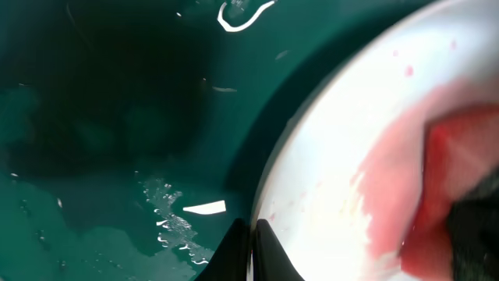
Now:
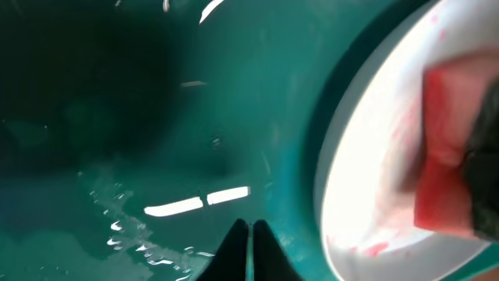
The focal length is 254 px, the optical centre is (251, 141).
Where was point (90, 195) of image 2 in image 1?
[144, 193]
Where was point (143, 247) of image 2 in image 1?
[187, 246]
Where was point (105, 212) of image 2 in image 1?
[156, 211]
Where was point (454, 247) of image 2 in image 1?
out of view
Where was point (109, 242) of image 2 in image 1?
[158, 239]
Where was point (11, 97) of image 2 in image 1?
[80, 102]
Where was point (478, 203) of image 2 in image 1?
moved
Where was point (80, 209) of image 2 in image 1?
[132, 207]
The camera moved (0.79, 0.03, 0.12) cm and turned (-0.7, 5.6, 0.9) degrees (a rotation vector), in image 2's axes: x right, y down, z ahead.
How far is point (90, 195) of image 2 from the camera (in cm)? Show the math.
Match in image 1: (144, 193)
Lens distortion: small
Without the rotation = (144, 193) rotated by (0.7, -5.6, -0.9) degrees = (115, 194)
Disparity in x = 115 - 90 = 25 px
Pixels from centre = 115 - 251 = -136 px
Depth = (focal length * move right - pixels from centre * move ahead) / disparity = (254 * 0.79 - (-136) * 0.12) / 25 = (200.66 - (-16.32)) / 25 = 216.98 / 25 = 8.7 cm
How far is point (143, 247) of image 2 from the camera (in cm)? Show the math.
Match in image 1: (187, 246)
Lens distortion: small
Without the rotation = (187, 246) rotated by (0.7, -5.6, -0.9) degrees = (162, 247)
Disparity in x = 162 - 143 = 19 px
Pixels from centre = 162 - 251 = -89 px
Depth = (focal length * move right - pixels from centre * move ahead) / disparity = (254 * 0.79 - (-89) * 0.12) / 19 = (200.66 - (-10.68)) / 19 = 211.34 / 19 = 11.1 cm
